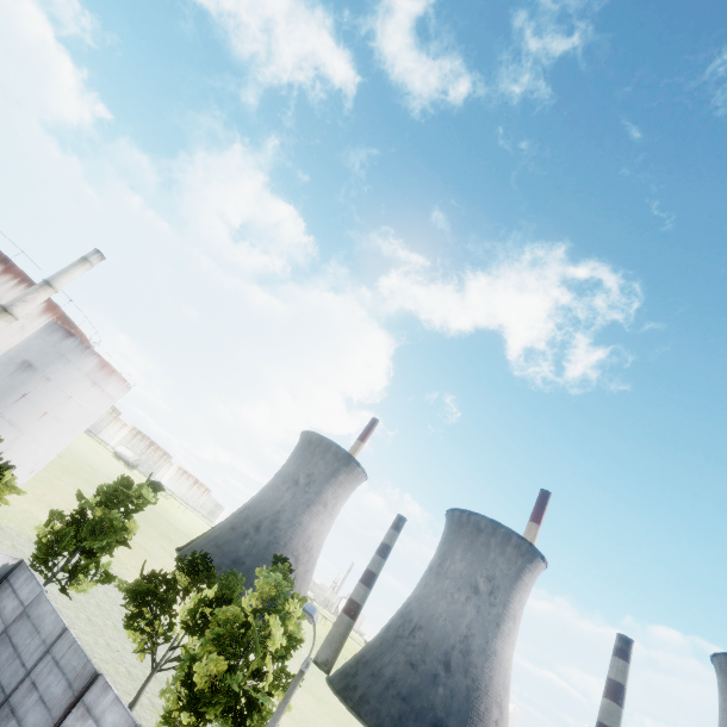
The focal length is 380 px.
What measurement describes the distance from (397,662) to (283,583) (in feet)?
233

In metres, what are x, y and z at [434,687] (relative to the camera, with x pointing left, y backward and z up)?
(-12.40, -67.02, -56.99)

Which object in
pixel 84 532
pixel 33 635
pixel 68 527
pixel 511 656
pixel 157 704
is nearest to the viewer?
pixel 33 635

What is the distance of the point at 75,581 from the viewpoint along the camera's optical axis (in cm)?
2141

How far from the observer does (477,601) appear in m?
77.6

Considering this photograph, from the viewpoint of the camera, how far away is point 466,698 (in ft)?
219

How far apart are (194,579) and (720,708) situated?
10190 centimetres

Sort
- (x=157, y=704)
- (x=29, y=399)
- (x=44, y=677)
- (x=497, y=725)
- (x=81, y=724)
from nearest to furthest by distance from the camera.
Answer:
1. (x=81, y=724)
2. (x=44, y=677)
3. (x=157, y=704)
4. (x=29, y=399)
5. (x=497, y=725)

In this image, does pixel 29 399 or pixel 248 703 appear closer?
pixel 248 703

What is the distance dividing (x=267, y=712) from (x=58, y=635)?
9769 millimetres

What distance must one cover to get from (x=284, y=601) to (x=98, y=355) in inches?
1742

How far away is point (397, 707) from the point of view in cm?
6459

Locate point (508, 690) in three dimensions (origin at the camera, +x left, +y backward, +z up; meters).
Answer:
(-27.59, -73.06, -62.62)

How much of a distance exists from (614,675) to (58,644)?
96.9 metres

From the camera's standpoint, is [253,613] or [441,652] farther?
[441,652]

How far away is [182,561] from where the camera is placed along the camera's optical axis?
2220 cm

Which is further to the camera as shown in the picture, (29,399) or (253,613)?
(29,399)

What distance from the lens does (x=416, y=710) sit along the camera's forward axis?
64017mm

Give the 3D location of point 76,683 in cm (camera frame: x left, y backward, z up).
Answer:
(1157, -1513, -1293)

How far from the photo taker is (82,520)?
2354 cm

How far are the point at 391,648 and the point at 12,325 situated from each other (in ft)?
306

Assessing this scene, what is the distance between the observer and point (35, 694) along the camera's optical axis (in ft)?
50.0

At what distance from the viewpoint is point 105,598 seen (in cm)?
3497
